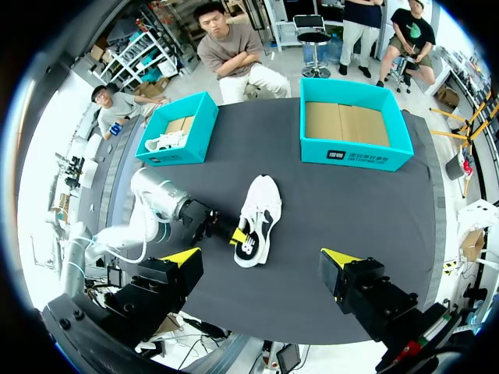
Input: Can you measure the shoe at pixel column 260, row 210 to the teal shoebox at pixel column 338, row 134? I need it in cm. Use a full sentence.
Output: The distance separating the shoe at pixel column 260, row 210 and the teal shoebox at pixel column 338, row 134 is roughly 40.4 cm.
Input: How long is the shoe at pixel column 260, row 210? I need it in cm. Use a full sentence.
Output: Judging from the image, the shoe at pixel column 260, row 210 is about 27.3 cm long.
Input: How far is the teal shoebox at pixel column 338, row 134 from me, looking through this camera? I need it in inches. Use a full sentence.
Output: Looking through the camera, the teal shoebox at pixel column 338, row 134 is about 21.3 in away.
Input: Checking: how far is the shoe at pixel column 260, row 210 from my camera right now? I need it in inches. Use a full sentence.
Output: Seen from the camera, the shoe at pixel column 260, row 210 lies at a depth of 18.2 in.
